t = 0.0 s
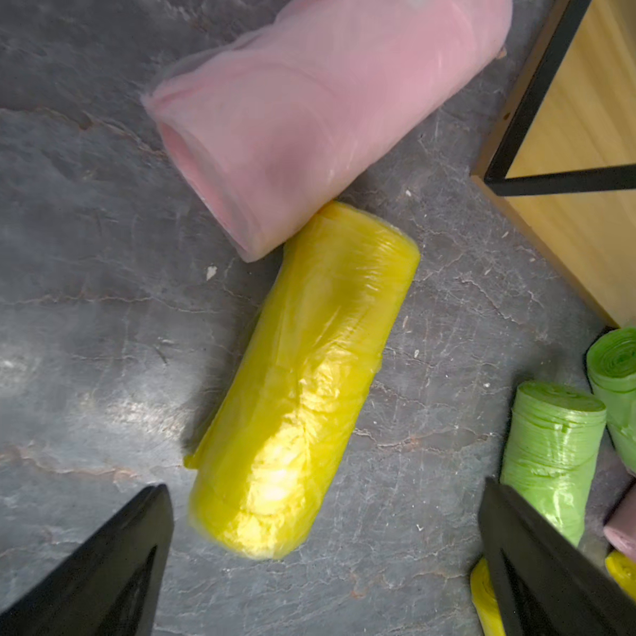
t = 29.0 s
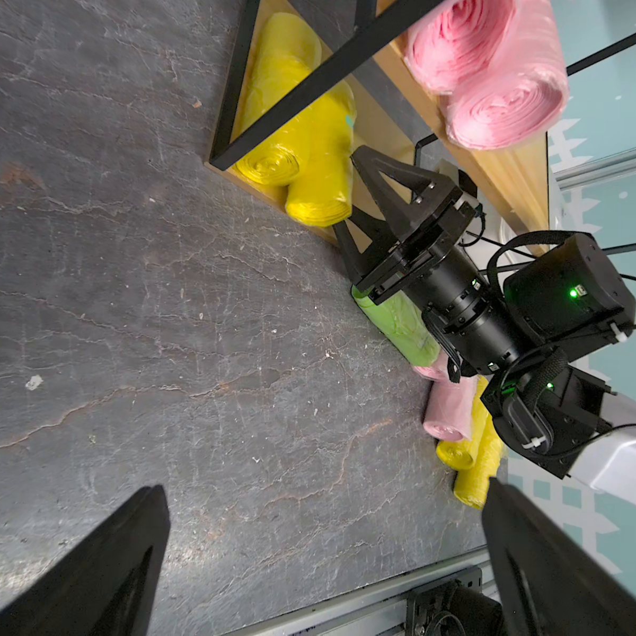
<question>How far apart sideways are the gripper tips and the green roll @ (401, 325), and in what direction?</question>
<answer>0.090 m to the right</answer>
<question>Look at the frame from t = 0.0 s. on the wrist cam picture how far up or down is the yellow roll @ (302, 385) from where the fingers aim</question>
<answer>0.004 m up</answer>
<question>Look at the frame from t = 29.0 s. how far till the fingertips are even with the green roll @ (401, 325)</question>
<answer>0.280 m</answer>
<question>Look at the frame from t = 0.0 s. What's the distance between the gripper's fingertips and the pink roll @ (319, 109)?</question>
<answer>0.110 m</answer>
